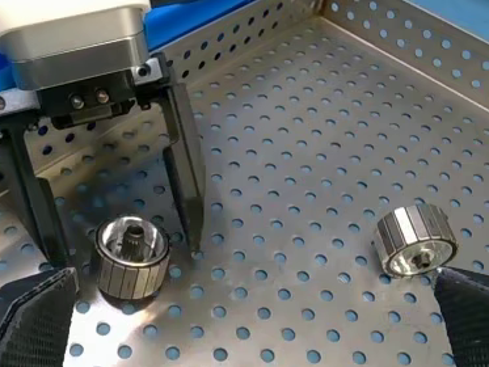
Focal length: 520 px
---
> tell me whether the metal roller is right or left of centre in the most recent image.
Right.
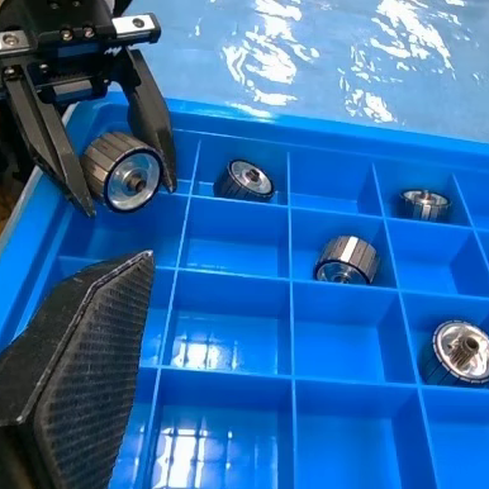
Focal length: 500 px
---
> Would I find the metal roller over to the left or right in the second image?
Left.
